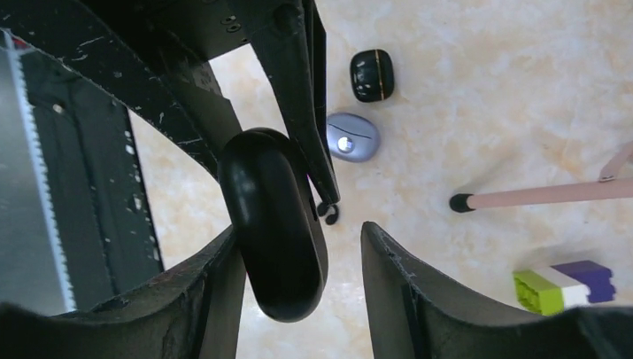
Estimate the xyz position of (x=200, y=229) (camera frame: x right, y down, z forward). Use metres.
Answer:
(-0.133, 0.057, 0.439)

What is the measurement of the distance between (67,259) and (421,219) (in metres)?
0.415

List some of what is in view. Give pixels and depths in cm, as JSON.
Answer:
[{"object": "purple case", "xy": [352, 136], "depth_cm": 38.8}]

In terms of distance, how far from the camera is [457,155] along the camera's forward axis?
0.403 meters

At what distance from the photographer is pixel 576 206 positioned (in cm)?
39.1

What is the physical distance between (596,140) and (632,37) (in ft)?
0.354

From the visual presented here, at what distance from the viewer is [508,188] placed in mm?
398

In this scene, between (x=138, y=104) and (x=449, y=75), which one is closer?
(x=138, y=104)

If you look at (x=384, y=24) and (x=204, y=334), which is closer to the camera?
(x=204, y=334)

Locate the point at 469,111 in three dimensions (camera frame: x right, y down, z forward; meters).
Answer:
(0.161, -0.072, 0.400)

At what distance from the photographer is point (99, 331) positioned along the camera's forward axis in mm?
43

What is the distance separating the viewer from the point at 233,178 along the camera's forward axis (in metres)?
0.122

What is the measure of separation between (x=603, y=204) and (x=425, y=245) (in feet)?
0.604

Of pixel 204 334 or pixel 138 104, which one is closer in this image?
pixel 204 334

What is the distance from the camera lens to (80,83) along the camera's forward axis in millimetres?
447

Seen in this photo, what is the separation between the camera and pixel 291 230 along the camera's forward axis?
12.3 centimetres

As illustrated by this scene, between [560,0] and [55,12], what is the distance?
454 mm

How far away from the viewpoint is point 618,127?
38.3 centimetres
